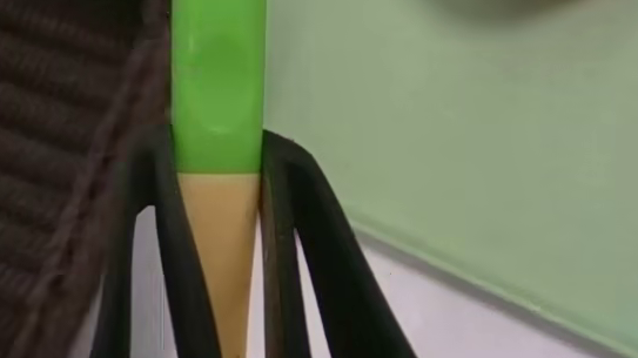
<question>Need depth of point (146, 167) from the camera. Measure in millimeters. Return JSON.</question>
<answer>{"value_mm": 110}</answer>
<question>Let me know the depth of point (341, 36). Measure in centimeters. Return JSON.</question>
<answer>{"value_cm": 33.8}</answer>
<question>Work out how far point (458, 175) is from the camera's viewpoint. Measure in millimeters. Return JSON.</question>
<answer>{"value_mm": 323}</answer>
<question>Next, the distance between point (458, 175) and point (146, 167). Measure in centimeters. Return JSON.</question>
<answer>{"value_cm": 22.8}</answer>
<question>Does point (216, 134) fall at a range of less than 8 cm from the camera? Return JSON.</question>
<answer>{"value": false}</answer>
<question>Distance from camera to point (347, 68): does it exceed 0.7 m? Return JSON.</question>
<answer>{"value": false}</answer>
